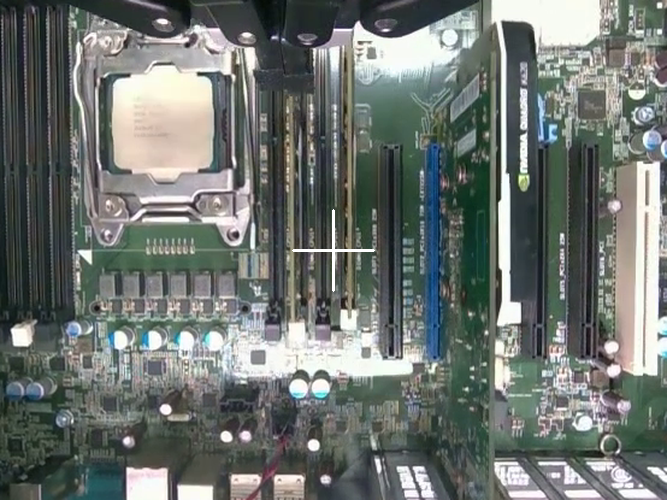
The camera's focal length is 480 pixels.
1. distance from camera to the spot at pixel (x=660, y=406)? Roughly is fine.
21 cm
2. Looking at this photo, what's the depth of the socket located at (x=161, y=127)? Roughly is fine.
20 cm
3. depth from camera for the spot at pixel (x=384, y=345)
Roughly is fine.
20 cm
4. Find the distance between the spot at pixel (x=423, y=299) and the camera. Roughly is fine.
21 cm
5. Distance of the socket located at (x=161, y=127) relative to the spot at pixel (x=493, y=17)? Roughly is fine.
14 cm
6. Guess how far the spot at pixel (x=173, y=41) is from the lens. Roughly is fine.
20 cm
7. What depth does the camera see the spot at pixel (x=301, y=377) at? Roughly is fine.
20 cm
